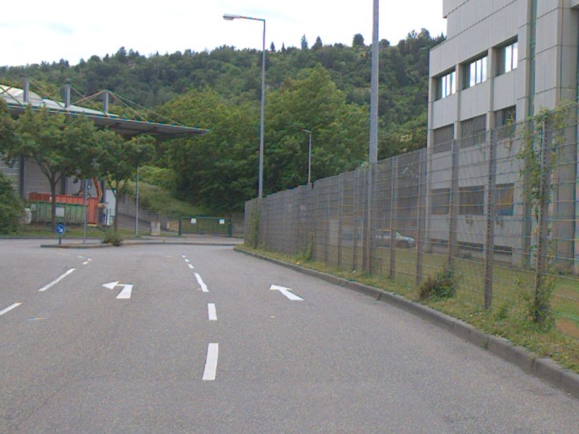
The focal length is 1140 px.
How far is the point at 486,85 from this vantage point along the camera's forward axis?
66.6 meters

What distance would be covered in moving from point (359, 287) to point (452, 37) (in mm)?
52996

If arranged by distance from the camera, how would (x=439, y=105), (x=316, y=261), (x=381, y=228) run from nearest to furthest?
1. (x=381, y=228)
2. (x=316, y=261)
3. (x=439, y=105)

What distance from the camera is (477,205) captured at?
17038mm

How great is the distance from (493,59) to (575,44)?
42.7 ft

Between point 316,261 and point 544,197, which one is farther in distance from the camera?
point 316,261

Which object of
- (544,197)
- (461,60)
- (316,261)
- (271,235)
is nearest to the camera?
(544,197)

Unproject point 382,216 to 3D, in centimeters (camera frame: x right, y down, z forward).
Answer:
(204, 0, 2506)

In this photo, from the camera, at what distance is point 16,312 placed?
59.1 feet

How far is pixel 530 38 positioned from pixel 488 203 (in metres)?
42.3

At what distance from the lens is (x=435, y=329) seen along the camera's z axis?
15695 mm

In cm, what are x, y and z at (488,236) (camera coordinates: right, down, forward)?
(285, 27, 1620)

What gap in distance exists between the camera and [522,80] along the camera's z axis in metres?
57.4

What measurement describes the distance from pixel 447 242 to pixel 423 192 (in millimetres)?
2277

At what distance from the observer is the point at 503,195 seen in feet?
50.5

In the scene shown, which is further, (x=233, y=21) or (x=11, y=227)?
(x=11, y=227)

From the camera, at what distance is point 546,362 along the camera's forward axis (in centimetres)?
1092

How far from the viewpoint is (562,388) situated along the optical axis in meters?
10.2

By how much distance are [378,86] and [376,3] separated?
1801 mm

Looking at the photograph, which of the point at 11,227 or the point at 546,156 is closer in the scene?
the point at 546,156

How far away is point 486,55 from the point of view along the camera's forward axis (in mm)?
66909

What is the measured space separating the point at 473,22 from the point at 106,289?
4959 centimetres

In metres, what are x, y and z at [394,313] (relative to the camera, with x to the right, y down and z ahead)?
(1.72, 1.49, 18.49)
